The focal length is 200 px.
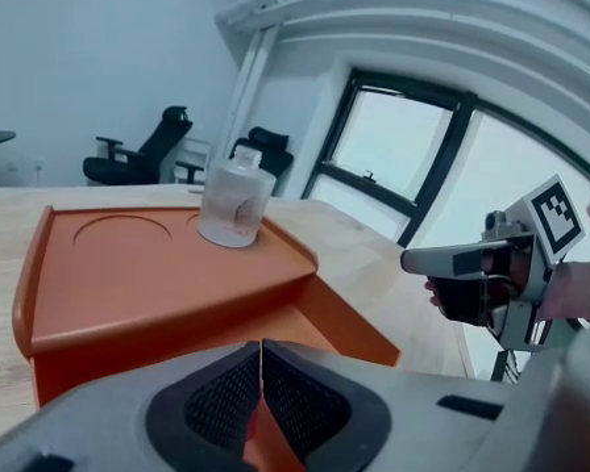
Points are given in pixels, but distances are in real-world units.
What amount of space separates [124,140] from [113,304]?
198.9 centimetres

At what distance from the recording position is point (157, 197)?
0.35m

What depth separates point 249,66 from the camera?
1448 millimetres

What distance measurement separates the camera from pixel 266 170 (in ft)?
4.81

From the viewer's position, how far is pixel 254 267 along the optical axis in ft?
0.56

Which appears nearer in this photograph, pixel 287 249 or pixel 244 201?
pixel 244 201

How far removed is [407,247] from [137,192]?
1.50m

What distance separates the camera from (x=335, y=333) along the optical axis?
208 millimetres

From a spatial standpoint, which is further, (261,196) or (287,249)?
(287,249)

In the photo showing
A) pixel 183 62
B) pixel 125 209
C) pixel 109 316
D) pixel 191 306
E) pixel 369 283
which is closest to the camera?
pixel 109 316

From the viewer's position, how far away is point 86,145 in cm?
100.5

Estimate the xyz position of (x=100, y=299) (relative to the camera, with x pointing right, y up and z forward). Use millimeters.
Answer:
(-104, -35, 74)

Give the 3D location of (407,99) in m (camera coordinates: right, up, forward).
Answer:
(0.859, 0.988, 1.261)

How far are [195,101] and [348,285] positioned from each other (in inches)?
81.64

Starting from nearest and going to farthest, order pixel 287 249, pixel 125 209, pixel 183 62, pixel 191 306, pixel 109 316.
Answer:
pixel 109 316 < pixel 191 306 < pixel 125 209 < pixel 287 249 < pixel 183 62

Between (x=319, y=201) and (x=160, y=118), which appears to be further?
(x=160, y=118)

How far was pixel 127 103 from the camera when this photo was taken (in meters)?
1.11

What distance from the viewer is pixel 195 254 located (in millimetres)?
152

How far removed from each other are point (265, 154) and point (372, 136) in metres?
0.85

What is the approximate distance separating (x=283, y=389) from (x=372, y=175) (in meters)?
1.64

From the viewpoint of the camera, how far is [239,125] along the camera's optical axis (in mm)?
1600

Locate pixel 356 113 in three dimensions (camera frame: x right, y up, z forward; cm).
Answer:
(53.5, 100.5, 152.9)

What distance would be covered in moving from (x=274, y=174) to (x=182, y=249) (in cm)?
138.7
